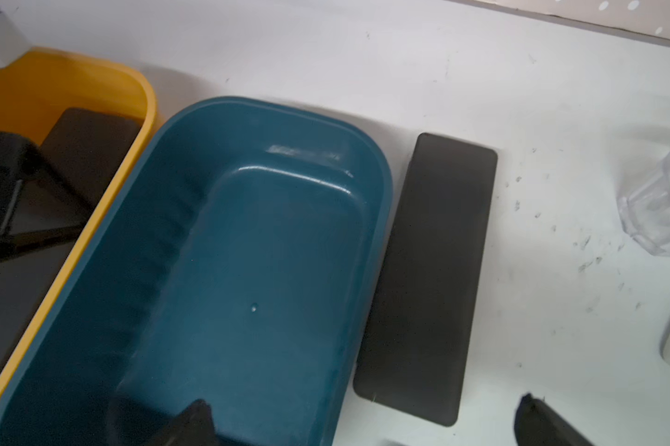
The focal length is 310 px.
Determine if the end effector, advanced 30 cm along its pointing direction, would still be short of the yellow tub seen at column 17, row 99.
[1] Yes
[2] No
2
Say whether the yellow tub is left of the gripper.
[1] No
[2] Yes
2
Determine, in the wrist camera frame, whether the TCP must shift up or down to point straight at the yellow tub.
[1] up
[2] down
1
